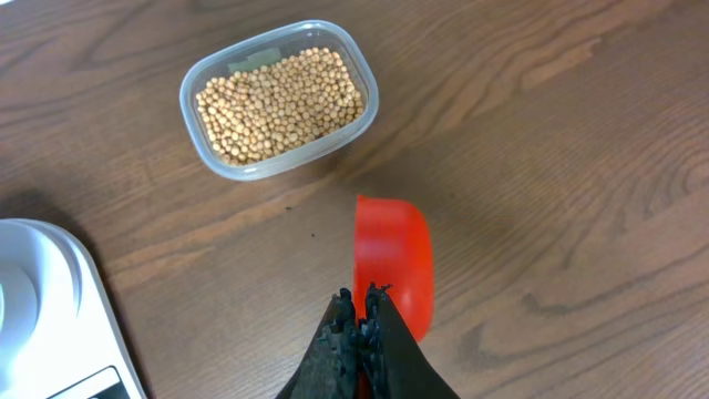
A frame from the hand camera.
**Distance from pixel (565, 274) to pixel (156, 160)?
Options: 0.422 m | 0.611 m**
0.422 m

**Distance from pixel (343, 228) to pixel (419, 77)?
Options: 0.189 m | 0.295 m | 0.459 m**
0.189 m

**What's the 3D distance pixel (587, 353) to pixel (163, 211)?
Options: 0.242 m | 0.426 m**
0.426 m

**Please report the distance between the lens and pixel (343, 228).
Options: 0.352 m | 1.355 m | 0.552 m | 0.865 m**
0.352 m

